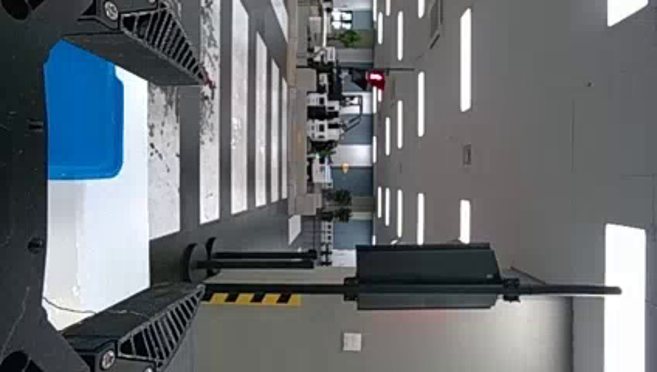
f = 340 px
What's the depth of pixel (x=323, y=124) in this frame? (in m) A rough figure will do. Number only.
9.3
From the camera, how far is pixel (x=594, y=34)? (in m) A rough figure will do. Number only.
2.1
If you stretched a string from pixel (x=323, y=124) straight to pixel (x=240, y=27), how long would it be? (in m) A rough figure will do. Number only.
5.8
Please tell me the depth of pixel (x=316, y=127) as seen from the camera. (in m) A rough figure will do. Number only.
9.2
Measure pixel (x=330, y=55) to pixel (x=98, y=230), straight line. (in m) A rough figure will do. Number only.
9.1
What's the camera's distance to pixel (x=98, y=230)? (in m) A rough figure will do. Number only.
0.5
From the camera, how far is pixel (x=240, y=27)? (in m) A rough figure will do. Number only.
3.5
